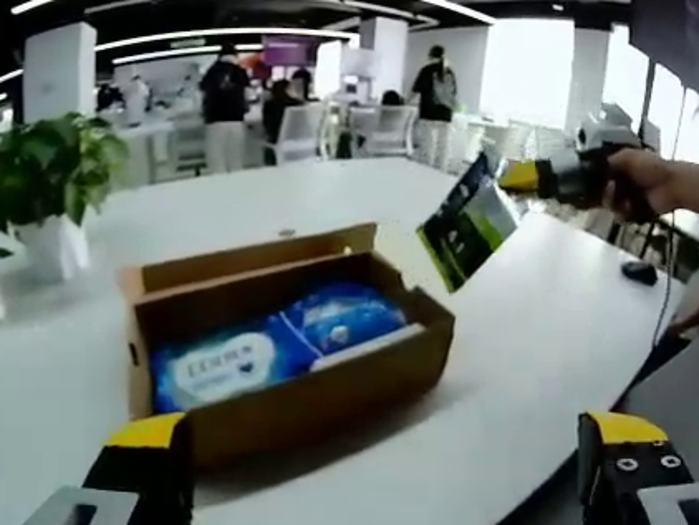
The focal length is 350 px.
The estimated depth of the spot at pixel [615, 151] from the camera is 1ft.
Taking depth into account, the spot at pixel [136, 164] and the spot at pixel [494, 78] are 17ft apart.
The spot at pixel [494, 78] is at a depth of 16ft.
